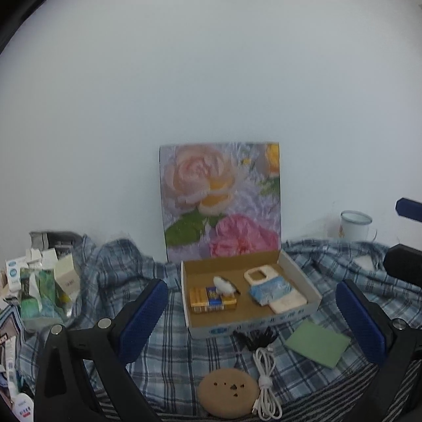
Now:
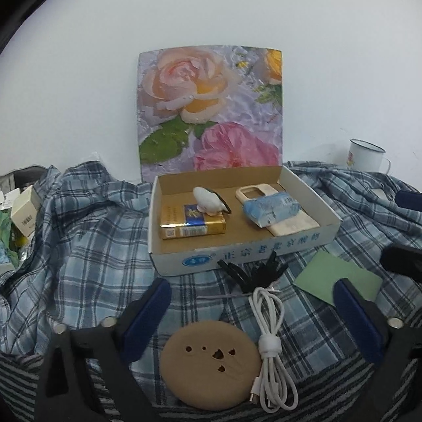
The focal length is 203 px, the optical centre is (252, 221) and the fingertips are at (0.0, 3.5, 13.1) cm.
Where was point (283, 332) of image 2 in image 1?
[275, 374]
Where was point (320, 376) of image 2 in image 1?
[297, 400]
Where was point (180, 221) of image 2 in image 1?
[204, 300]
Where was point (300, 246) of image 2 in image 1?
[290, 318]
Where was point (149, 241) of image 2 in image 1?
[185, 317]
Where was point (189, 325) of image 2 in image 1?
[214, 371]
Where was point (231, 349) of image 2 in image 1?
[241, 384]
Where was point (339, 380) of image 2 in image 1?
[309, 403]
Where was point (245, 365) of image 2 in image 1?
[250, 393]
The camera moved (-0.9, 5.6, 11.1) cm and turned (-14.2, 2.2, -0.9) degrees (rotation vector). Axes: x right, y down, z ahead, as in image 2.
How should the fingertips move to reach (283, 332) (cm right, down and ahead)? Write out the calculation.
Same point in image 1: (275, 374)
Lens distortion: too large to triangulate
Estimated depth ≈ 17.0 cm
Right of the camera ≈ 2.9 cm
Down from the camera ≈ 10.5 cm
Offset = (right, down, depth) - fingertips = (2.9, 10.5, 17.0) - (0.0, 3.5, 13.1) = (2.9, 7.0, 3.9) cm
Would the fingertips close on that exact spot? no
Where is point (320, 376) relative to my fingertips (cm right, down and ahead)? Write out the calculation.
Same point in image 1: (297, 400)
Lens distortion: too large to triangulate
Estimated depth ≈ 12.2 cm
Right of the camera ≈ 5.5 cm
Down from the camera ≈ 12.5 cm
Offset = (right, down, depth) - fingertips = (5.5, 12.5, 12.2) - (0.0, 3.5, 13.1) = (5.5, 9.0, -0.9) cm
Would the fingertips close on that exact spot? no
